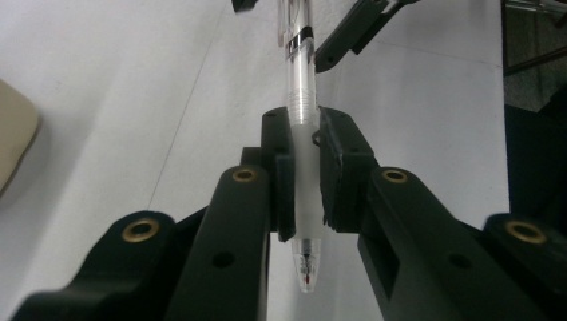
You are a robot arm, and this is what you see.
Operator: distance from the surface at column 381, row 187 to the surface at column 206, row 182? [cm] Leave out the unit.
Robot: 11.5
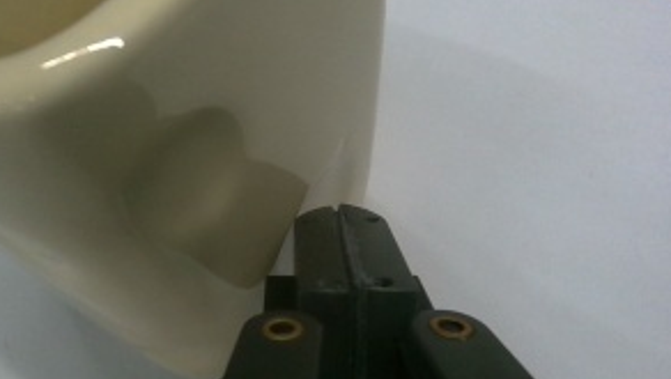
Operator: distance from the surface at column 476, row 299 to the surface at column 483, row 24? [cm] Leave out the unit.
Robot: 11.4
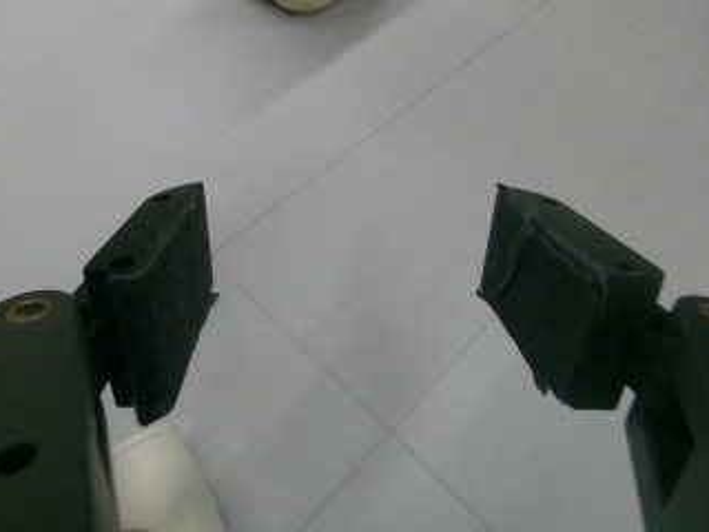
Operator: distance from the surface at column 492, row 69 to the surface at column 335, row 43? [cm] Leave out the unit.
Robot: 8.2
